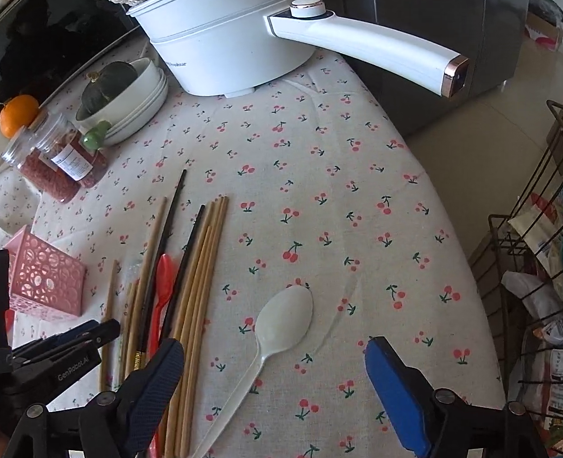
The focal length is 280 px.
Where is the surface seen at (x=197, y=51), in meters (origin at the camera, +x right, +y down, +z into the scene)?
(-0.096, -0.216, 0.272)

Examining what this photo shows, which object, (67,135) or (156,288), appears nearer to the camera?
(156,288)

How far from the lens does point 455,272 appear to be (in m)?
0.177

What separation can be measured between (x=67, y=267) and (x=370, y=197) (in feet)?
1.063

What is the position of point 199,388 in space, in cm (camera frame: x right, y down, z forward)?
(-6.3, 12.1, 18.1)

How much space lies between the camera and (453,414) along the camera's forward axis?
0.056 meters

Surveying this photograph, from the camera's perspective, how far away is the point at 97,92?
1.019 feet

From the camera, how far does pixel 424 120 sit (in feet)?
1.986

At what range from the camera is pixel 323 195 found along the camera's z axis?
0.787 ft

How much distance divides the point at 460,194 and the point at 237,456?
64.6cm

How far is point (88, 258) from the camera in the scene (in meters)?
0.280

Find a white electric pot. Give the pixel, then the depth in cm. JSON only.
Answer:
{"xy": [229, 32], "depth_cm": 25.3}

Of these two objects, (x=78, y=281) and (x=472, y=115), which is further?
(x=472, y=115)

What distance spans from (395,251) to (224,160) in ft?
0.647

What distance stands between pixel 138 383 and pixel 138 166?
1.074ft

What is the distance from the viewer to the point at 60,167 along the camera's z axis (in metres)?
0.311

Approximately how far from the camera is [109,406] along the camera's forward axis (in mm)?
58

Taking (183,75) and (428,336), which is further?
(183,75)
